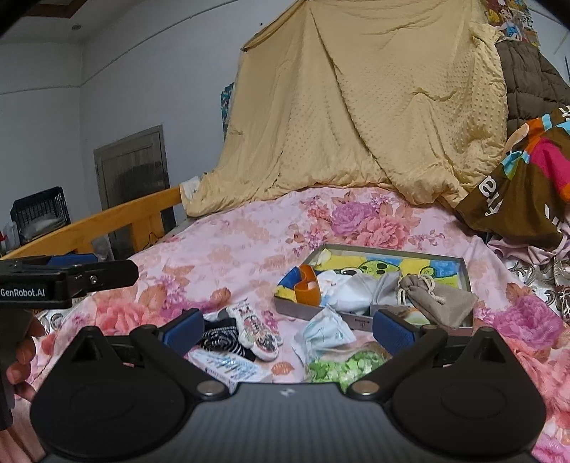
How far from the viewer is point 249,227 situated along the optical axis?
70.1 centimetres

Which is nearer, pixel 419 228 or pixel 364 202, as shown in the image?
pixel 419 228

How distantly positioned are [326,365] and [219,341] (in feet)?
0.484

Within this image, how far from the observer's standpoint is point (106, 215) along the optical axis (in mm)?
542

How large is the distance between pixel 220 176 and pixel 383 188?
60.0cm

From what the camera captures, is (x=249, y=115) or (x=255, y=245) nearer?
(x=255, y=245)

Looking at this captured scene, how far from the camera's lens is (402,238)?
25.37 inches

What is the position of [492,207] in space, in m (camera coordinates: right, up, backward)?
(0.543, 0.105, -0.543)

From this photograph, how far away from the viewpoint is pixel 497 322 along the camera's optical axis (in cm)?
32.6

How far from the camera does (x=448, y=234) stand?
23.76 inches

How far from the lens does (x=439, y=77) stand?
29.61 inches

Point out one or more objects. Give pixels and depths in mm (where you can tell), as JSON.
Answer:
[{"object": "striped sock", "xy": [223, 337], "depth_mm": 341}, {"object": "grey drawstring pouch", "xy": [436, 301], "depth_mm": 368}, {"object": "patterned sock", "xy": [258, 329], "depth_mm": 374}, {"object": "face mask", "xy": [326, 333], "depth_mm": 349}, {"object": "orange band", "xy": [309, 287]}, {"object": "shallow grey tray", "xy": [463, 275], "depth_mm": 461}]

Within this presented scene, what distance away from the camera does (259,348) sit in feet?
1.141

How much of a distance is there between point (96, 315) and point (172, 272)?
6.89 inches

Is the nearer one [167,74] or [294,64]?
[294,64]

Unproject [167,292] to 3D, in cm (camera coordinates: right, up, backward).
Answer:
(-20.8, -7.8, -42.0)

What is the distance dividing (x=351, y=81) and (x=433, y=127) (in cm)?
37.0

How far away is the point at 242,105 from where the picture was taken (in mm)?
1124
